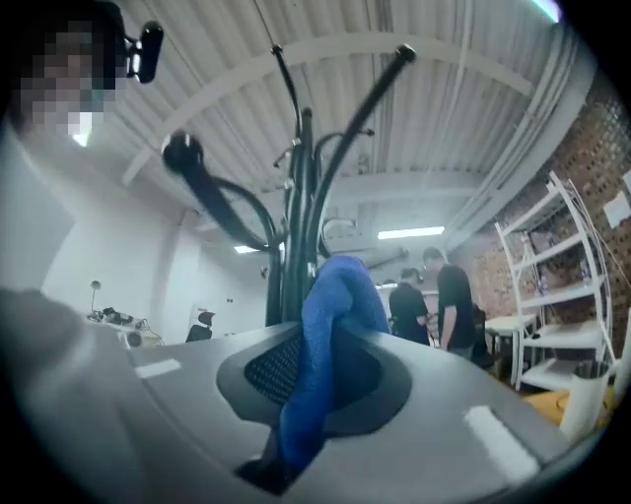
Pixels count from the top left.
Q1. What's the z-distance of the blue cloth at (337, 296) from the camera?
A1. 0.10 m

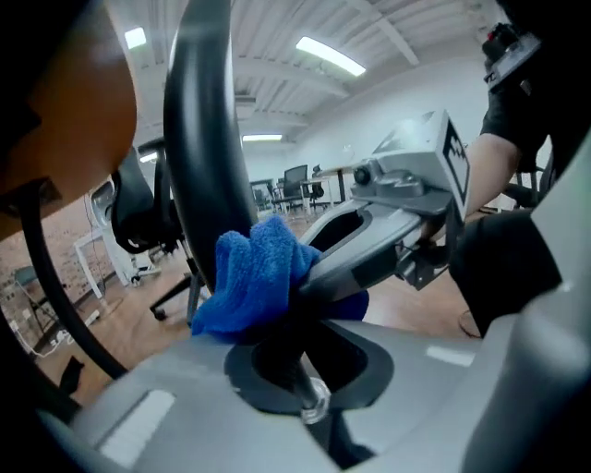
Q2. What's the z-distance of the surface at (366, 153) from the camera?
A2. 2.78 m

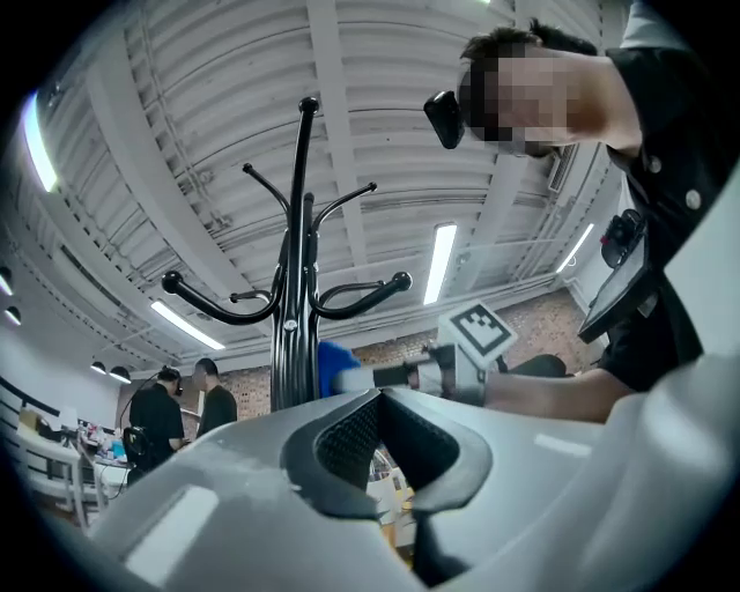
Q3. What's the z-distance of the pole at (291, 337) from the camera?
A3. 0.15 m

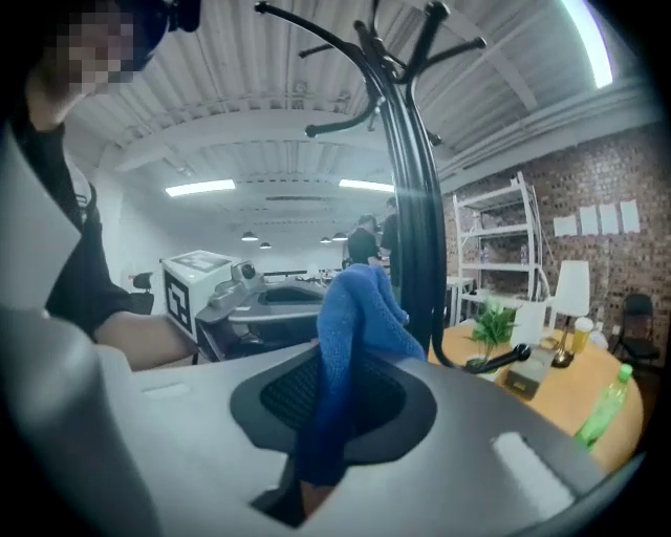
Q4. What's the z-distance of the surface at (481, 280) from the camera?
A4. 2.07 m

